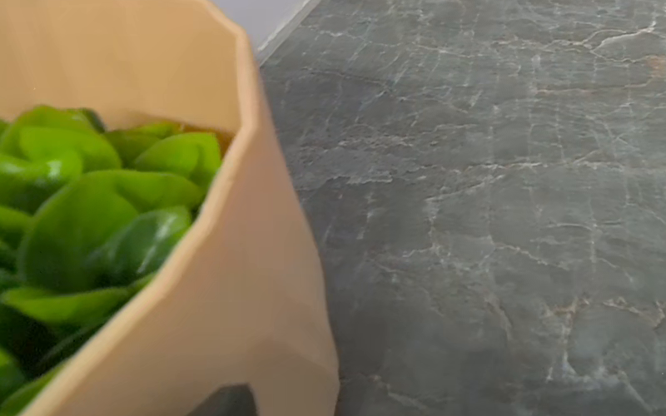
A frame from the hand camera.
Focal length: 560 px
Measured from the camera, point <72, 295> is four inches away.
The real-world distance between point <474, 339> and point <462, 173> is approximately three inches.
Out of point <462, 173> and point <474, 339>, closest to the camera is point <474, 339>.
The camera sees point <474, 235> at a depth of nine inches.
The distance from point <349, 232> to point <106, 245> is six inches.
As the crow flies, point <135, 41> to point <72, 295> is three inches.
